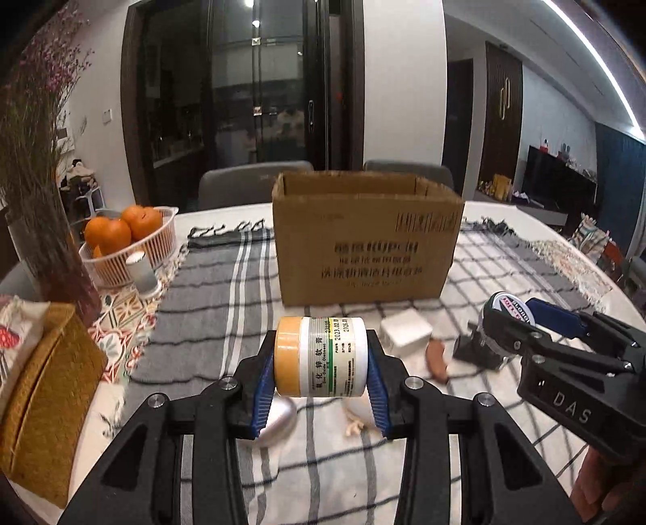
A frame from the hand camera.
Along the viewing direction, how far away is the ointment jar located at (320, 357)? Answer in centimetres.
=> 9.7 cm
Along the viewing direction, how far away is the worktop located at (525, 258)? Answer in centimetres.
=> 44.9 cm
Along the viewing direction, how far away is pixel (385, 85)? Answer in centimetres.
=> 115.8 cm
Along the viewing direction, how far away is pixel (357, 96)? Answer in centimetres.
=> 119.8 cm
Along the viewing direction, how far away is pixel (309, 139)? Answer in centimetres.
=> 142.0 cm
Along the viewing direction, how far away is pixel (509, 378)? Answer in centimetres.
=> 21.8 cm
